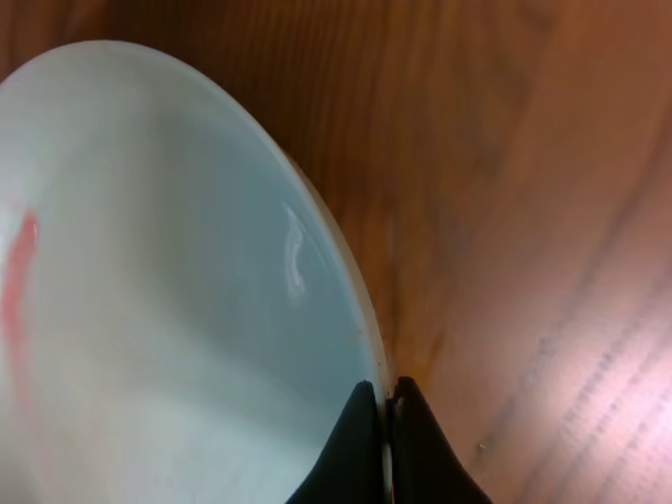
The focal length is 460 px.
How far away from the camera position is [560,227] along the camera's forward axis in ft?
0.54

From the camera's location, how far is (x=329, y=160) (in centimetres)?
18.3

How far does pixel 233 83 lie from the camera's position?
0.19m

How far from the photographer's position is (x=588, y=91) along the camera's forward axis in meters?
0.15

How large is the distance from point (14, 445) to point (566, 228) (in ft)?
0.65

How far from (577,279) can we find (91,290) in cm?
16.4

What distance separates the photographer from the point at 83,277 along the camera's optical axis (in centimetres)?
13.8

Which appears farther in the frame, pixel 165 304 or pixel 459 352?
pixel 459 352

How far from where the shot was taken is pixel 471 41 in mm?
164

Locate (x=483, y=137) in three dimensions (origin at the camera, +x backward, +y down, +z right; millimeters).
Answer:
(-168, -43, 56)

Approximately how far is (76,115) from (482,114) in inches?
5.17

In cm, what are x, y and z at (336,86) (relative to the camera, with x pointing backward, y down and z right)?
(-17.9, -6.5, 0.1)

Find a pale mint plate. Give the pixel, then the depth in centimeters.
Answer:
(140, 282), 13.2 centimeters

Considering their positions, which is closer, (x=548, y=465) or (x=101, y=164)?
(x=101, y=164)

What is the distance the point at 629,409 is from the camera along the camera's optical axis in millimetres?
166

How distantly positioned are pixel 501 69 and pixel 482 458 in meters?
0.16

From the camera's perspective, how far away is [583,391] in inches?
6.69
